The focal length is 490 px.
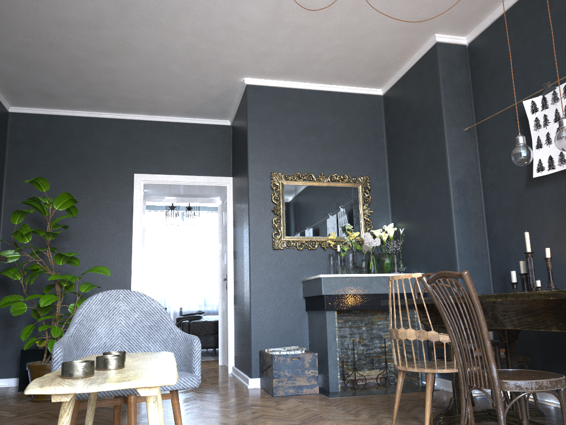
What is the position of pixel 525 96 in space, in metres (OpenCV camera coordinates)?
(1.80, -0.92, 3.64)

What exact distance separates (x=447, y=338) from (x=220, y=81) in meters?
3.58

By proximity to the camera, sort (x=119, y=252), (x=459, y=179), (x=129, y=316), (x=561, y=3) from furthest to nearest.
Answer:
(x=119, y=252) → (x=459, y=179) → (x=561, y=3) → (x=129, y=316)

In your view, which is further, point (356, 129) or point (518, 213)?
point (356, 129)

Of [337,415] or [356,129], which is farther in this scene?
[356,129]

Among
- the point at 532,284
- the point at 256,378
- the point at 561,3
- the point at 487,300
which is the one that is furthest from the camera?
the point at 256,378

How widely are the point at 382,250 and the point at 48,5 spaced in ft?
11.9

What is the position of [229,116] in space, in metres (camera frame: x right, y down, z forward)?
(-0.65, -1.25, 5.92)

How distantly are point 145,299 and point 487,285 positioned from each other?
9.11 ft

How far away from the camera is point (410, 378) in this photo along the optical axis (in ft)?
14.5

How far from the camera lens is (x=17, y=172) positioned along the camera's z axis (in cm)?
538

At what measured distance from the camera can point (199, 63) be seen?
4647mm

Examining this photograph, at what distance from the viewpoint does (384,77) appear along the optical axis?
5024 mm

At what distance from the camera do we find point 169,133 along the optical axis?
19.2 ft

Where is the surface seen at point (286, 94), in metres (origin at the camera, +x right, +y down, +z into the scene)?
(0.04, -1.30, 5.07)

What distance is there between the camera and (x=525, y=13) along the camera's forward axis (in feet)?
12.0

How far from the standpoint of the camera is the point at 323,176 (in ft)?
16.2

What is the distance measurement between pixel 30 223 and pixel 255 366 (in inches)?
115

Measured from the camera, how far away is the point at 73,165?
5.54 meters

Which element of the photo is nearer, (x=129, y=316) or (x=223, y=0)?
(x=129, y=316)

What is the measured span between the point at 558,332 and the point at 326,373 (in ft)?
5.86

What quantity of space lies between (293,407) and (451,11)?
3.30 meters

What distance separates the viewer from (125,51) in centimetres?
439
